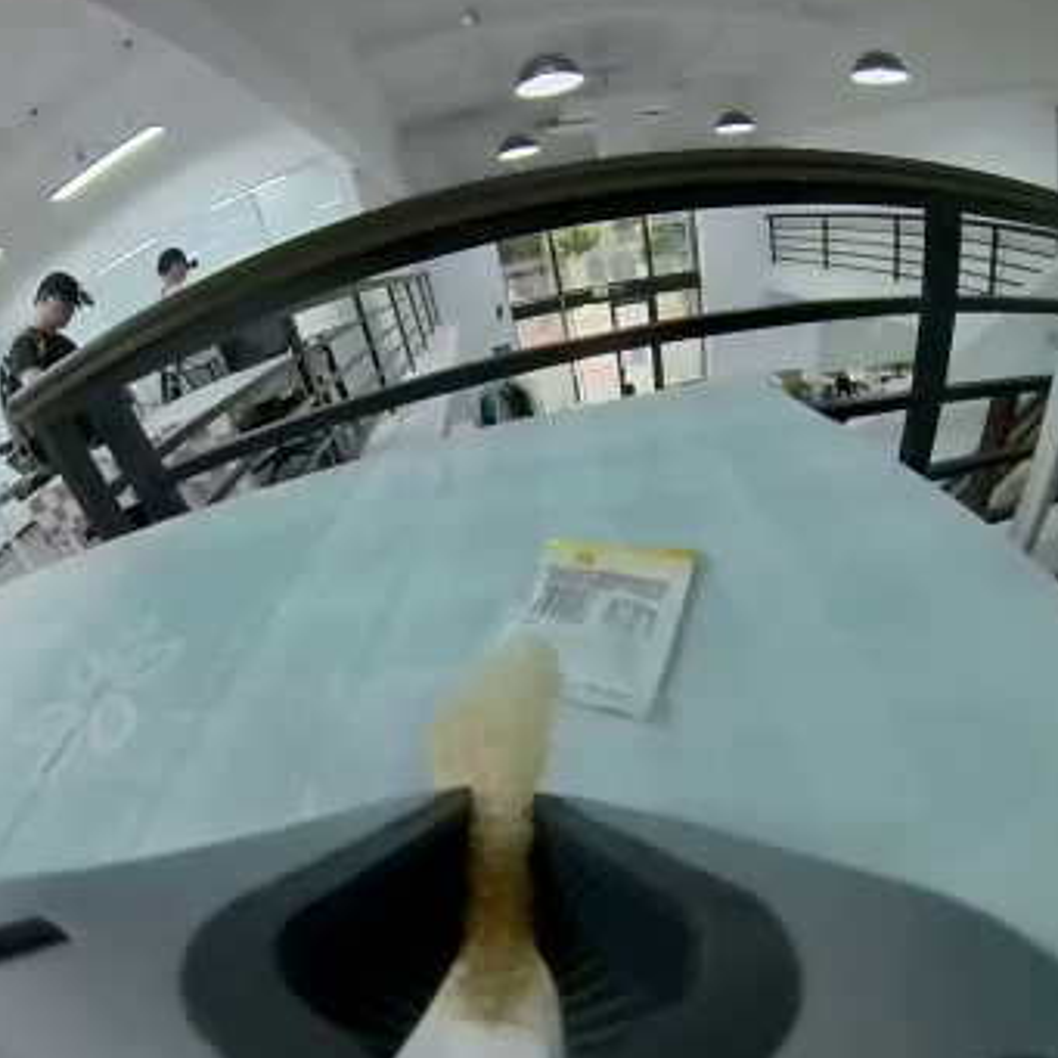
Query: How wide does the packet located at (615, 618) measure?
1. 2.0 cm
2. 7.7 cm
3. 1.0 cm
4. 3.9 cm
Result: 2.
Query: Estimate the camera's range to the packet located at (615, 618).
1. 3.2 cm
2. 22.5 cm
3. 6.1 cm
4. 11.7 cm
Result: 2.
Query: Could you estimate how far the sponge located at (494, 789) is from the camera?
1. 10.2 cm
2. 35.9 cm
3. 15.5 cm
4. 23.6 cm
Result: 1.
